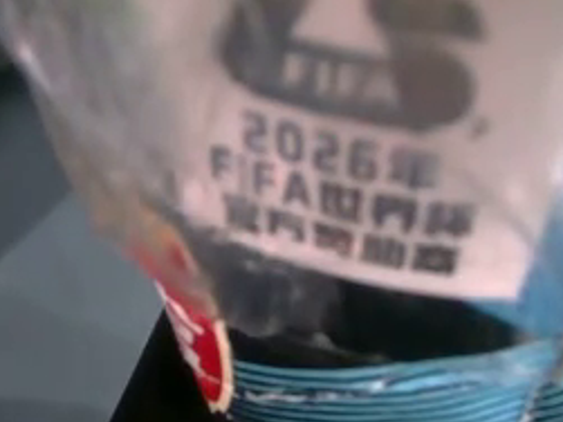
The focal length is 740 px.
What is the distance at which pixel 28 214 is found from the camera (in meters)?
0.31

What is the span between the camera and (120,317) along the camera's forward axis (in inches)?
11.40

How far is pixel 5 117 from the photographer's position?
1.139 feet

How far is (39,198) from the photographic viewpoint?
320 millimetres

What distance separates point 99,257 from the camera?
1.006 feet

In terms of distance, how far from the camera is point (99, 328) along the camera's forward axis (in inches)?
11.18

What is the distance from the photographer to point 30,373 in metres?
0.27

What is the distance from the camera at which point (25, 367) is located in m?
0.27
